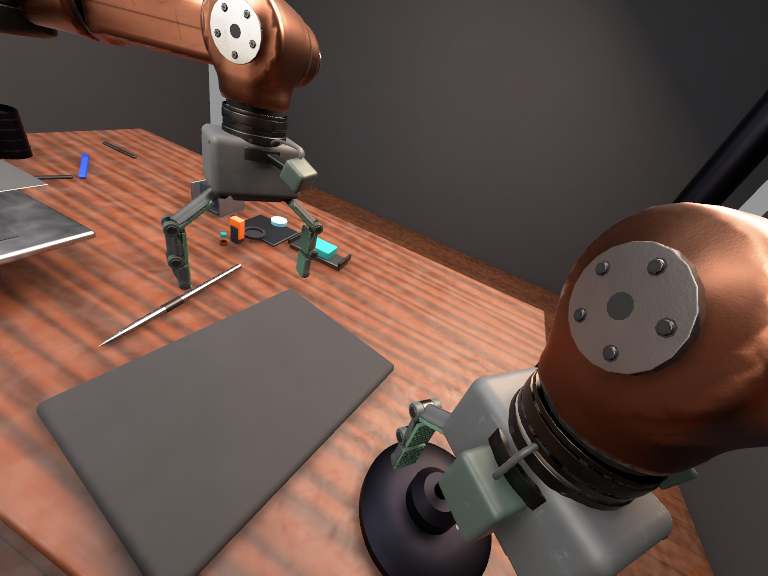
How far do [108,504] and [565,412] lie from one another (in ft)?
1.745

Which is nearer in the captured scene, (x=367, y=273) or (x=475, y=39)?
(x=367, y=273)

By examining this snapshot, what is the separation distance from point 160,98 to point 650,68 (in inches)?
140.99

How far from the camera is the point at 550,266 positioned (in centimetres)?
288.8

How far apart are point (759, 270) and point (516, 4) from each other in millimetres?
2990

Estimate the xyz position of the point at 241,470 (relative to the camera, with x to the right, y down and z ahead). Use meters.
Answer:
(-0.205, 0.262, 0.454)

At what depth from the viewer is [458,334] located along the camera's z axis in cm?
88.1

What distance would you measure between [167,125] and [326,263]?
2718mm

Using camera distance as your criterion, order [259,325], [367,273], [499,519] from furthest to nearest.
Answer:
[367,273] → [259,325] → [499,519]

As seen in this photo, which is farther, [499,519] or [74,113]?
[74,113]

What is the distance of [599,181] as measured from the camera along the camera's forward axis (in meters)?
2.462

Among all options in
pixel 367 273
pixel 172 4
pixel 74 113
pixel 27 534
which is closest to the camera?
pixel 172 4

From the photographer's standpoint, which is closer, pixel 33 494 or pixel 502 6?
pixel 33 494

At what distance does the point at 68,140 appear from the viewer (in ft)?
3.794

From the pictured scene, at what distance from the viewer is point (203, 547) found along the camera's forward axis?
1.245 feet

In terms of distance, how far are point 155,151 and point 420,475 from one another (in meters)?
1.528

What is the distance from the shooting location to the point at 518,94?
94.75 inches

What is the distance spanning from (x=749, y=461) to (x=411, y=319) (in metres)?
1.703

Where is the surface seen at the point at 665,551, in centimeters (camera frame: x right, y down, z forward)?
(117.3, 109.8, 131.6)

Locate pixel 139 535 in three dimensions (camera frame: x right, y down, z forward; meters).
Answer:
(-0.288, 0.292, 0.372)

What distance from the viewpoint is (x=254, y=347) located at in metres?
0.629

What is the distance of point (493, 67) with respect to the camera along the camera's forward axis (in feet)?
7.840

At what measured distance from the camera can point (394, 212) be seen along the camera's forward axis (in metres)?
3.224
